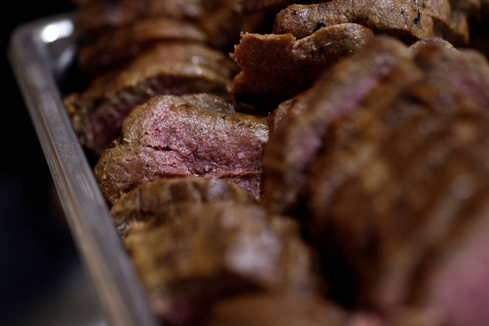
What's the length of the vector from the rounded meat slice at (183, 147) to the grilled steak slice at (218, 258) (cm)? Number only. 9.3
